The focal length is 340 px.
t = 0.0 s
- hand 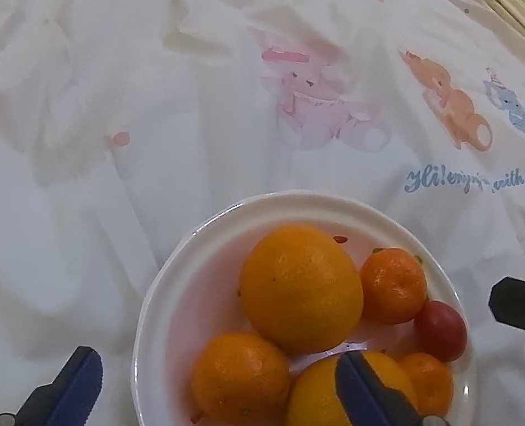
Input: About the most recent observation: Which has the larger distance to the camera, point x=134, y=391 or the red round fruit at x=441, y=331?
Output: the red round fruit at x=441, y=331
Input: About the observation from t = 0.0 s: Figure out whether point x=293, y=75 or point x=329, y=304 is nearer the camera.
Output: point x=329, y=304
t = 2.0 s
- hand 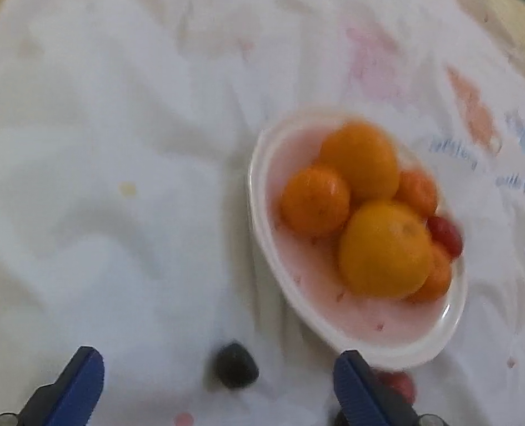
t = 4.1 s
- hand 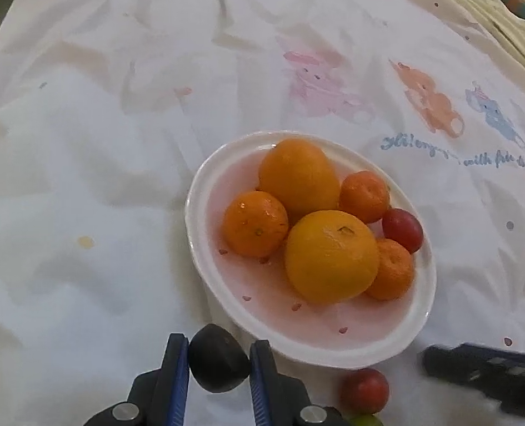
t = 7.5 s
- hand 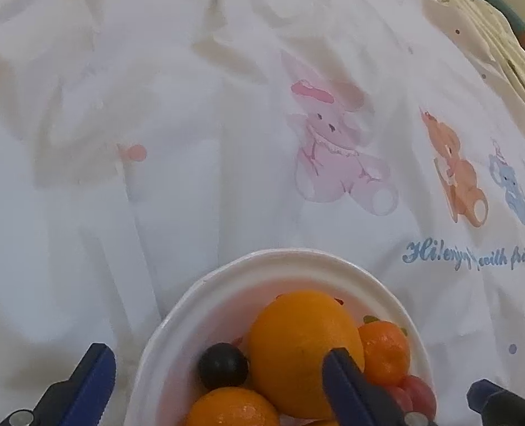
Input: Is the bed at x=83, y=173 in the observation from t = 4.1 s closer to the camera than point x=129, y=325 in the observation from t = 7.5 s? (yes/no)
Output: no
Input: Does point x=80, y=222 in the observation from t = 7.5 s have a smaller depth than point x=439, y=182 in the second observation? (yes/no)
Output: yes
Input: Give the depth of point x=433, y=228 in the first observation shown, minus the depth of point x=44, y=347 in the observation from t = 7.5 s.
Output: 114 millimeters
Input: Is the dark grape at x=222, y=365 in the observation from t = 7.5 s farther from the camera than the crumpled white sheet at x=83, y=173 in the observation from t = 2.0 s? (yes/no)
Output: no
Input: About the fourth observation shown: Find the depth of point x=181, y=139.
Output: 196 millimeters
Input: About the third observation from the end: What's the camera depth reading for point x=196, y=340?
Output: 163 millimeters
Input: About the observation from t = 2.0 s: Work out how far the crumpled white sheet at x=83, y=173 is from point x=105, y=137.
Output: 27 millimeters
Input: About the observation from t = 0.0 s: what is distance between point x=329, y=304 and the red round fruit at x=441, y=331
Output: 82 millimeters
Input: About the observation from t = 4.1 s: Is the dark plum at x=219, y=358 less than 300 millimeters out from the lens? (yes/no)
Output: yes
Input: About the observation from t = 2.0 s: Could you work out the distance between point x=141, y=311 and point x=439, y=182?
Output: 284 millimeters
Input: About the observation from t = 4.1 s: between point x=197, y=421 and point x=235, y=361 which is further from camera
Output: point x=197, y=421
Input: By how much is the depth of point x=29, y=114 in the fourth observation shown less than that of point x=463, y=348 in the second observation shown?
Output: 75 millimeters
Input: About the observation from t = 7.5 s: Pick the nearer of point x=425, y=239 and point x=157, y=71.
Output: point x=157, y=71
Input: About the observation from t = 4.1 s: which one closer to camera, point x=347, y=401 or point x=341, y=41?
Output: point x=347, y=401
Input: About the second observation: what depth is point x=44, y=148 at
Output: 166 millimeters
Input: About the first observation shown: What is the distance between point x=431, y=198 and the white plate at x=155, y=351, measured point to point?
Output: 214 millimeters
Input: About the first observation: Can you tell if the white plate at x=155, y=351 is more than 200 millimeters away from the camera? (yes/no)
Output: no
